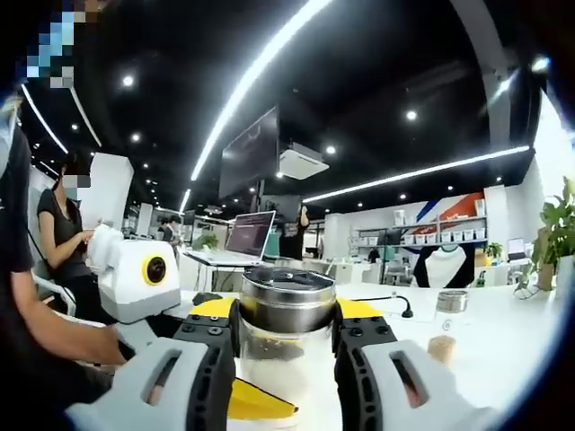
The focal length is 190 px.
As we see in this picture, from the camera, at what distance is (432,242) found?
11.871 ft

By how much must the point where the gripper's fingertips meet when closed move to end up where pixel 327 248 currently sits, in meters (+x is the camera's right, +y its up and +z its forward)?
(1.217, -0.919, 5.300)

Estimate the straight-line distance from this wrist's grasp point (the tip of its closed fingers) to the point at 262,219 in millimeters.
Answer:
791

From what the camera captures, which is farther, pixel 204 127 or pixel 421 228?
pixel 421 228

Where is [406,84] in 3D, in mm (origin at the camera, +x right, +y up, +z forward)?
(1579, 1704, 1652)

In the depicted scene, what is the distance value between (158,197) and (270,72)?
5.762 metres

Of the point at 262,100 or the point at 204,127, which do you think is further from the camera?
the point at 204,127

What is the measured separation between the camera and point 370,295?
738 mm

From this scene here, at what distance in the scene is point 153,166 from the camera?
14.157 ft

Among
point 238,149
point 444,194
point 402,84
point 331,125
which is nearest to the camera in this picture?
point 238,149

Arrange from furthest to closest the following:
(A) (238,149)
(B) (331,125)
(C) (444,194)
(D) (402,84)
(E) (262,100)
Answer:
(C) (444,194) > (B) (331,125) > (E) (262,100) > (D) (402,84) > (A) (238,149)

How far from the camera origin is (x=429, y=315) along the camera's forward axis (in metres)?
0.375

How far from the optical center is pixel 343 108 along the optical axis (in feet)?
7.947

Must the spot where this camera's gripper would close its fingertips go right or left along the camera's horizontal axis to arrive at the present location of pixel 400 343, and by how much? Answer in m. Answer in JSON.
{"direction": "right", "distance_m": 0.033}

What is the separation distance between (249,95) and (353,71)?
4.969 ft

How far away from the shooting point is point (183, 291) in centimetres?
52.8

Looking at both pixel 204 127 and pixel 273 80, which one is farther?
pixel 204 127

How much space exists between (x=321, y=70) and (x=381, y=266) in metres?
4.056

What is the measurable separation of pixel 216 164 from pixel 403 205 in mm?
5274

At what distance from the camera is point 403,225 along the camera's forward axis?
4405 mm

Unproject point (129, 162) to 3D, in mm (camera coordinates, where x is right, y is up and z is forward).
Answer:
(-4254, 1451, 3729)

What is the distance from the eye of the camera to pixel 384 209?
5124 millimetres

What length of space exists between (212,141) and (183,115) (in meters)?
0.782

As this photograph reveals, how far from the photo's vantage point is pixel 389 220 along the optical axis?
4955mm

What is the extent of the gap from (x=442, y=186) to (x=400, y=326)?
5386 millimetres

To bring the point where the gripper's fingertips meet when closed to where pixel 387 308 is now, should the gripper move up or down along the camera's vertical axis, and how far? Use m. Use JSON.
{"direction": "down", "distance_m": 0.260}

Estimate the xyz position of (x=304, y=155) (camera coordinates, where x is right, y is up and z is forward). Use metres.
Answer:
(0.318, 1.023, 3.151)
